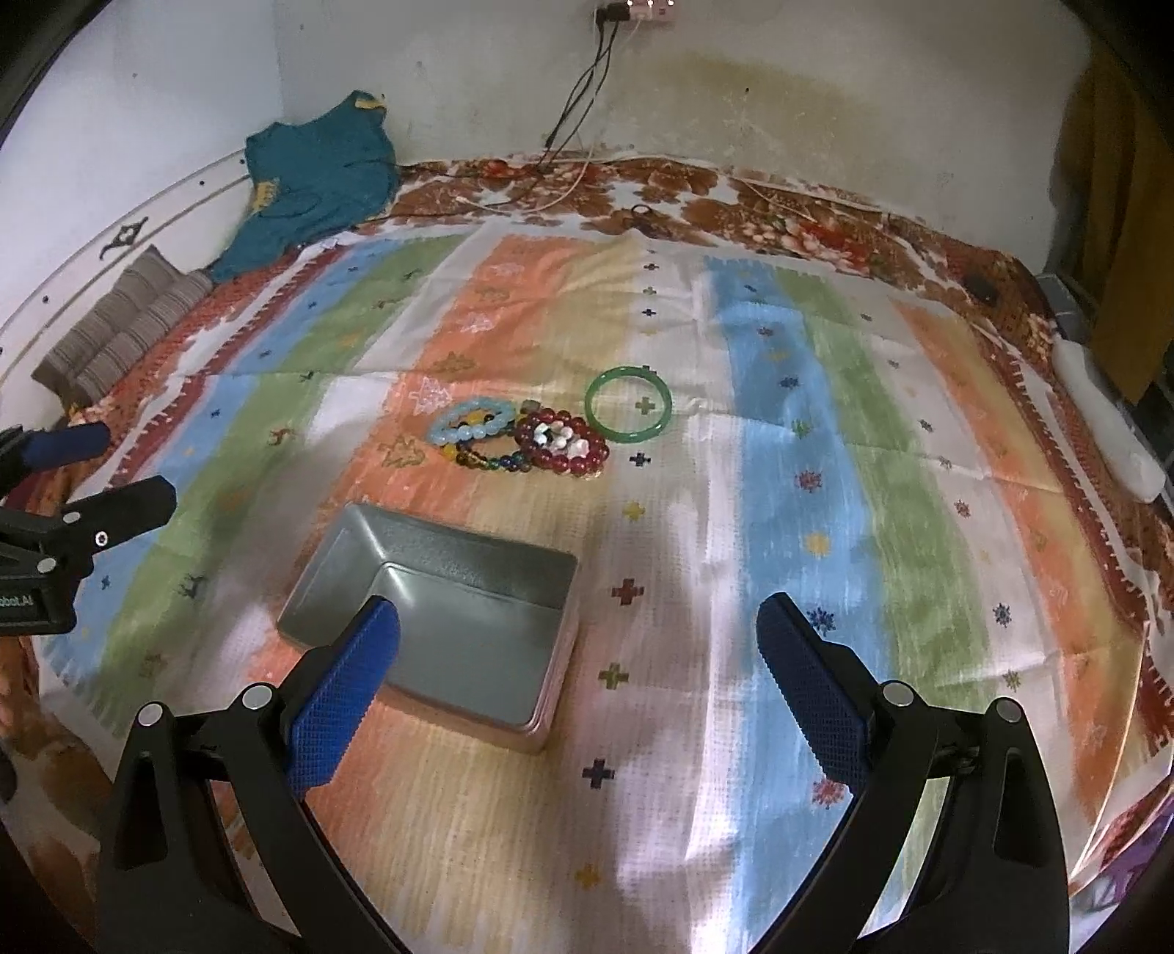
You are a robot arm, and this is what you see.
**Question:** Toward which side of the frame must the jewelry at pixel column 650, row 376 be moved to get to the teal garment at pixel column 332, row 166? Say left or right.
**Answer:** left

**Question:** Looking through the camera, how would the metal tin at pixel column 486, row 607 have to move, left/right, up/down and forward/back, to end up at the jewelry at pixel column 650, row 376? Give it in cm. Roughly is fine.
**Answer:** right 12 centimetres, then up 17 centimetres, then forward 12 centimetres

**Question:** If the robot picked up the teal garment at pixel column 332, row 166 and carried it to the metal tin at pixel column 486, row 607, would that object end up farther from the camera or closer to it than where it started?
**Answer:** closer

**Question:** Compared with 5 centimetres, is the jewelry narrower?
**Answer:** nope

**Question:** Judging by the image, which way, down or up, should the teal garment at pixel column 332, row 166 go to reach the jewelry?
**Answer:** down

